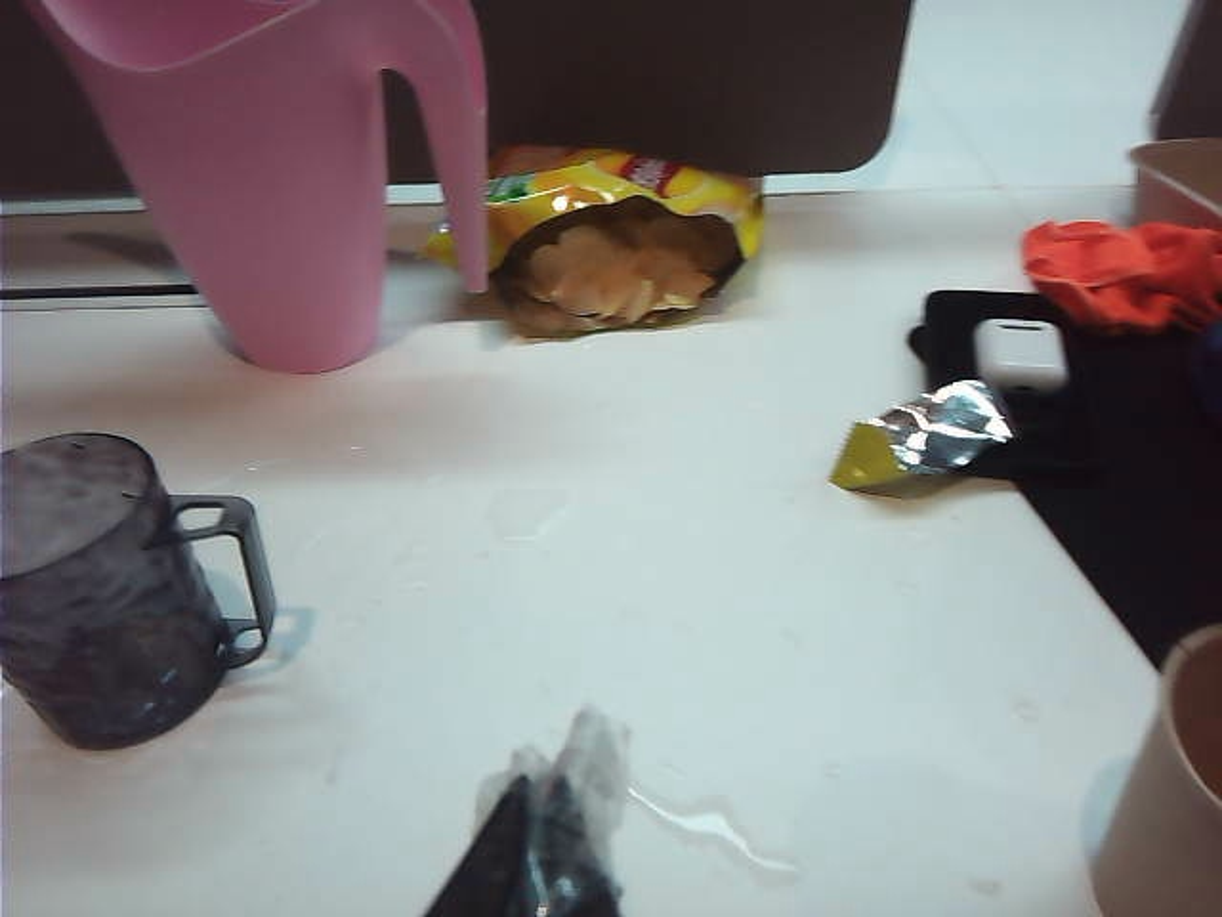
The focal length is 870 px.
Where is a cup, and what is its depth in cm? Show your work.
Location: (117, 639)
Endpoints: (137, 446), (137, 742)
Size in the image = 742 - 446 = 296 px
Actual size ≈ 11.5 cm
Distance from the camera = focal length × actual size / size in the image = 870 × 11.5 / 296 = 33.8 cm
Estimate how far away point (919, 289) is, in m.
0.591
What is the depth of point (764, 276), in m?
0.612
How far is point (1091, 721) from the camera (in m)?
0.334
